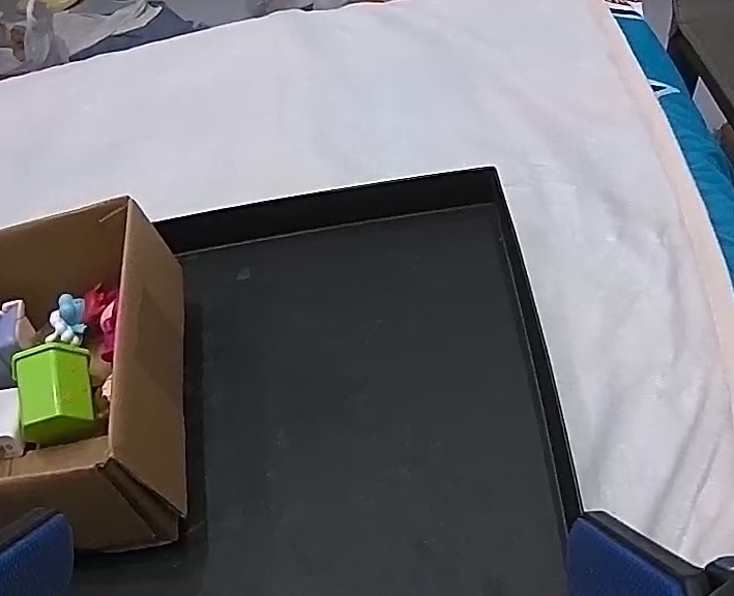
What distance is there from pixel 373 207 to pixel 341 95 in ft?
0.616

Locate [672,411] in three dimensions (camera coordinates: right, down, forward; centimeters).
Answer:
(17.5, 6.3, 41.5)

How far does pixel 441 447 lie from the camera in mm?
434

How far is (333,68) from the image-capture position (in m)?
0.714

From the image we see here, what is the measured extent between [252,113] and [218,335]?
0.875ft

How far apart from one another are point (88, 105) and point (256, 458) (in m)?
0.482

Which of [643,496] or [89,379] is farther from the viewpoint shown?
[89,379]

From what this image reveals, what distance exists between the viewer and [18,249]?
47.2cm

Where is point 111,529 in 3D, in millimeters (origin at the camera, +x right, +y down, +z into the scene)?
(-134, 121, 377)

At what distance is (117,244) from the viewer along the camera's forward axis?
483mm

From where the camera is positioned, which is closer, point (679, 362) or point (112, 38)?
point (679, 362)

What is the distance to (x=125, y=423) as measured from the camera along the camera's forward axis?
1.192 feet

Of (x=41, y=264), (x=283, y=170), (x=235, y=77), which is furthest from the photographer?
(x=235, y=77)

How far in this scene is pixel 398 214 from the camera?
0.549 m

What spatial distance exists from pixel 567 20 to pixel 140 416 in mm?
560

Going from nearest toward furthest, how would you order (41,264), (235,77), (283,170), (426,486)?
(426,486), (41,264), (283,170), (235,77)

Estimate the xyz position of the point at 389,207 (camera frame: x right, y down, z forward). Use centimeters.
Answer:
(1.6, -6.4, 54.3)

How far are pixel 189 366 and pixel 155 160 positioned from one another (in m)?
0.251

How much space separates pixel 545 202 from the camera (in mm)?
555

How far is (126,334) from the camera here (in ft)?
1.294

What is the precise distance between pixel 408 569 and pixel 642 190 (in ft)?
1.061

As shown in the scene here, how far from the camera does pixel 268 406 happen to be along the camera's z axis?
1.531ft
